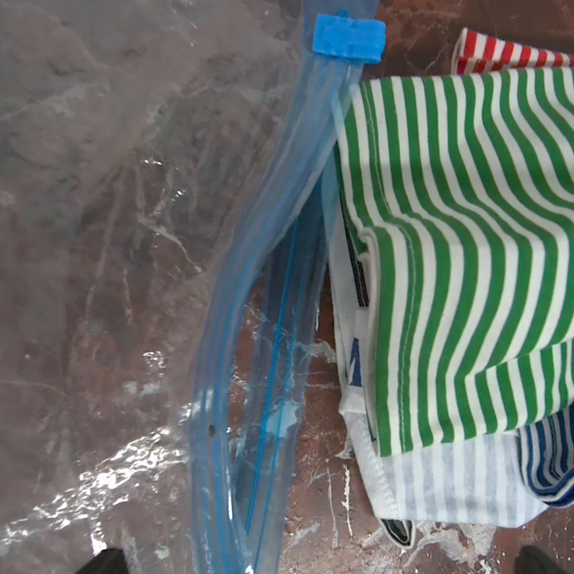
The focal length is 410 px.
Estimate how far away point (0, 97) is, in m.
0.17
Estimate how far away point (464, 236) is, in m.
0.15
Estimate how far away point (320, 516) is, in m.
0.21
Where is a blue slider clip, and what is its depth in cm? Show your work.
Pixel: (346, 36)
Edges: (314, 29), (385, 43)
Size in pixels = √((385 - 314)² + (43 - 29)²) = 72 px
Actual size ≈ 3.1 cm
Distance from the camera = focal length · actual size / size in pixels = 410 · 3.1 / 72 = 17.7 cm
